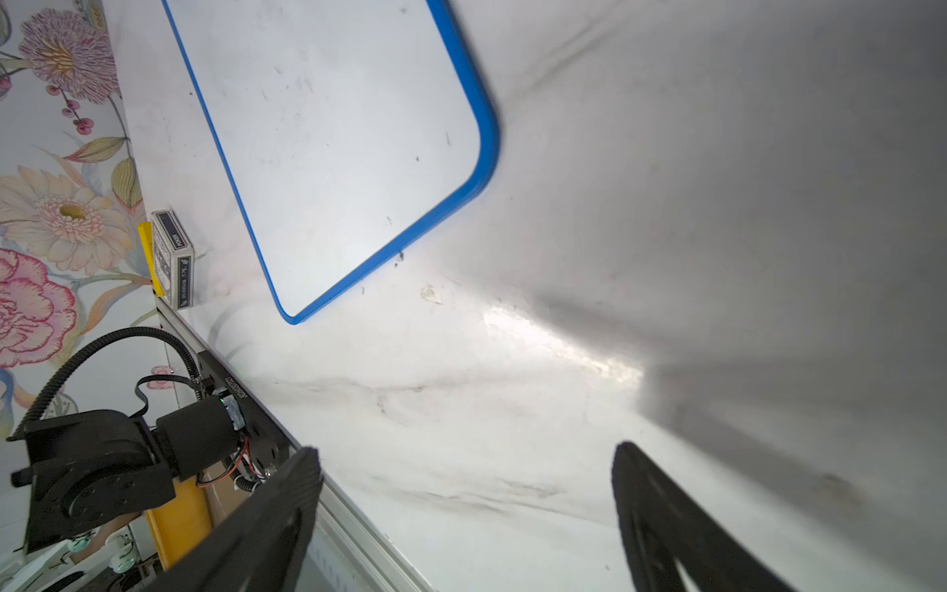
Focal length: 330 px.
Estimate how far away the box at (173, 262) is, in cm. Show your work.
Actual size: about 10.6 cm
Endpoints: (170, 211), (177, 308)
Apparent size = sqrt((177 - 170)^2 + (308 - 211)^2) = 97 px
Depth = focal length * actual size / apparent size = 330 * 10.6 / 97 = 36.1 cm
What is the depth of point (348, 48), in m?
0.151
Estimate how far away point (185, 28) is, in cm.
25.3
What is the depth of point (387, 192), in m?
0.156
